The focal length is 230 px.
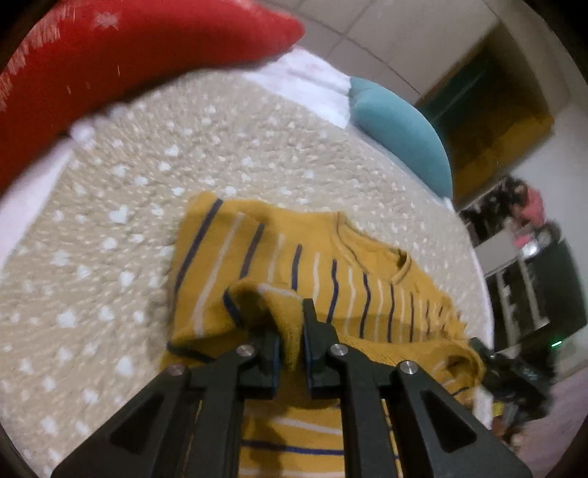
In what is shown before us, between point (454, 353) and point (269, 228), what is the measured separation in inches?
9.98

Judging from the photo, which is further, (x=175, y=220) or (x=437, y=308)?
(x=437, y=308)

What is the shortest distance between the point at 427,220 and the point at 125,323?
531 millimetres

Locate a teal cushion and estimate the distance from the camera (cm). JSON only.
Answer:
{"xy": [401, 129], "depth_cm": 49.2}

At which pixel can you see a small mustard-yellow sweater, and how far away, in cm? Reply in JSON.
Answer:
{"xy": [331, 272], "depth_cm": 20.6}

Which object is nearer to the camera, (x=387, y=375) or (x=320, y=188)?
(x=387, y=375)

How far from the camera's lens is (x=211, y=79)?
28.3cm

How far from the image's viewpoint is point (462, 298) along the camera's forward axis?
15.22 inches

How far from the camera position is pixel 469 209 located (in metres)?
1.81

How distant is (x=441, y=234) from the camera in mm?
451

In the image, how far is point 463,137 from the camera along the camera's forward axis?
201.6 centimetres

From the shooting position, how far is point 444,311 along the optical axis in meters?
0.27

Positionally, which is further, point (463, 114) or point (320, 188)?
point (463, 114)

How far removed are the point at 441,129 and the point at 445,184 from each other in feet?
8.82

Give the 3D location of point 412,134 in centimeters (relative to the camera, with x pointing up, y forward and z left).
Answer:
(30.4, 49.7, -33.0)

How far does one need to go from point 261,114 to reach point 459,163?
2828mm

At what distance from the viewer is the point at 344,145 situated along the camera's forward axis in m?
0.37

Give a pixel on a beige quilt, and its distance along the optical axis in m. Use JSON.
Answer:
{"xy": [129, 221], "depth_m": 0.151}

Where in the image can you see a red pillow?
[110, 63]

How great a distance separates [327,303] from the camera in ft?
0.61

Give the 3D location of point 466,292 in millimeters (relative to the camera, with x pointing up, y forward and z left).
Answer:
(-112, 410, -420)
